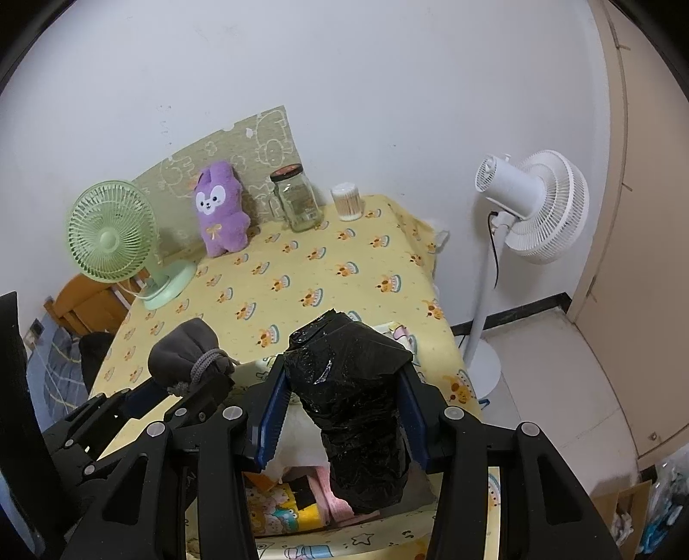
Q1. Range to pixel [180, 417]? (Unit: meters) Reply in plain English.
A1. About 0.100 meters from the camera.

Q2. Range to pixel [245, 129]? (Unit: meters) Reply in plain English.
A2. About 0.499 meters from the camera.

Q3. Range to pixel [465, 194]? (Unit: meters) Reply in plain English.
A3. About 0.640 meters from the camera.

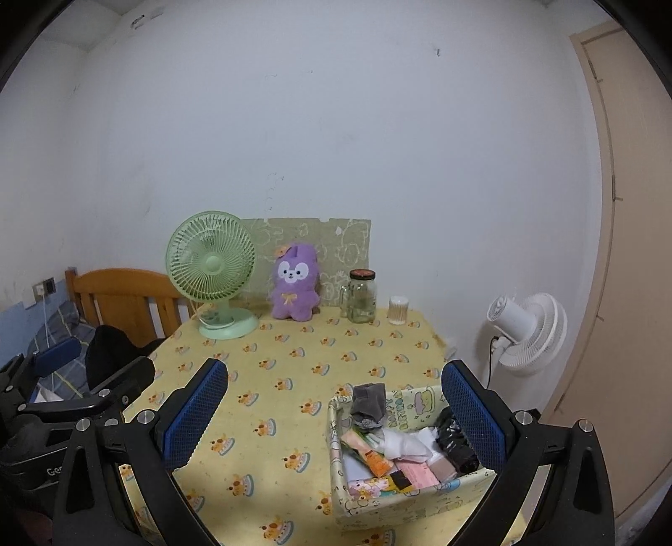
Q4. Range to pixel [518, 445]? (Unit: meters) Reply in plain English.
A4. About 0.050 meters from the camera.

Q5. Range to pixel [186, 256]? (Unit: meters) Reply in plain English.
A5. About 0.491 meters from the camera.

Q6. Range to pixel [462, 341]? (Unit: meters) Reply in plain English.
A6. About 0.858 meters from the camera.

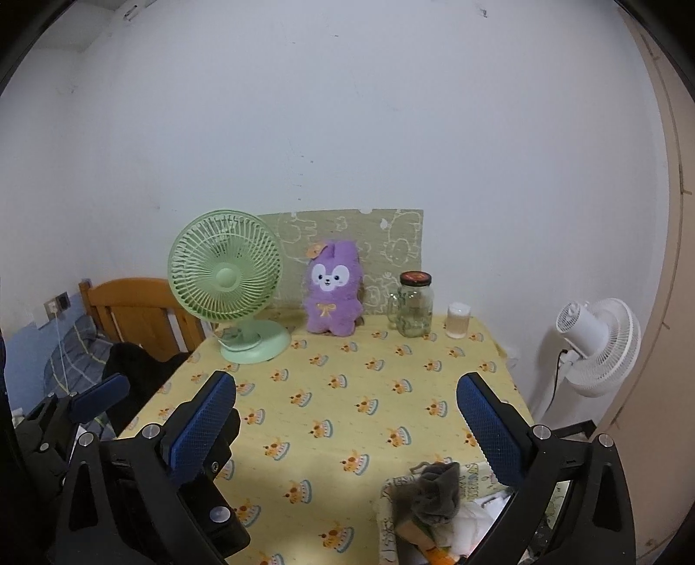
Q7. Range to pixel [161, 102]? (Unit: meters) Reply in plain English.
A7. About 0.523 meters from the camera.

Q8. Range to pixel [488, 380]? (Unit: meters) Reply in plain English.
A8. About 0.438 meters from the camera.

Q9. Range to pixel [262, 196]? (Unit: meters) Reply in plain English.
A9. About 0.631 meters from the camera.

